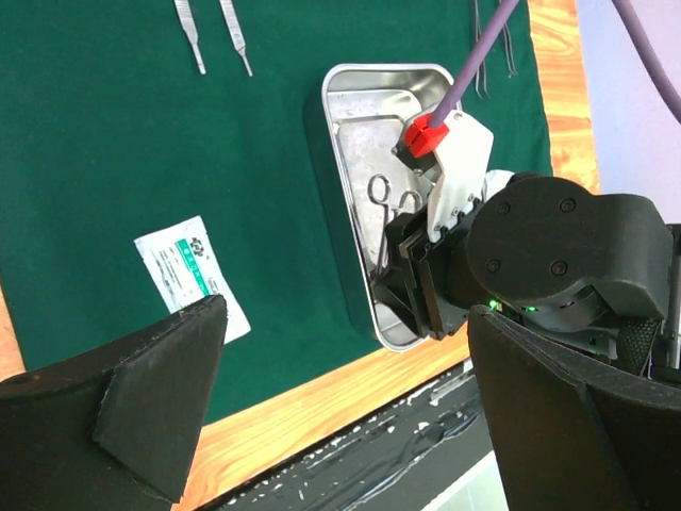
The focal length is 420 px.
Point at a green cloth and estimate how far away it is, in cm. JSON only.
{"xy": [123, 144], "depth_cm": 27.0}
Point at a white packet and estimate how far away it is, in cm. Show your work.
Pixel: (178, 256)
Opposite edges: (163, 299), (220, 273)
Apparent size = √((220 - 163)² + (299 - 273)²) = 63 px
True size ≈ 4.3 cm
Depth = focal length × true size / apparent size = 420 × 4.3 / 63 = 28.7 cm
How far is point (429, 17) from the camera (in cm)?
43.9
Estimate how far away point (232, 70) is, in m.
0.31
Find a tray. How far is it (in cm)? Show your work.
Pixel: (369, 100)
Opposite edges: (353, 322), (383, 64)
Apparent size = √((383 - 353)² + (322 - 64)²) = 260 px
True size ≈ 22.0 cm
Depth = focal length × true size / apparent size = 420 × 22.0 / 260 = 35.5 cm
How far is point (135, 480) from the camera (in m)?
0.09
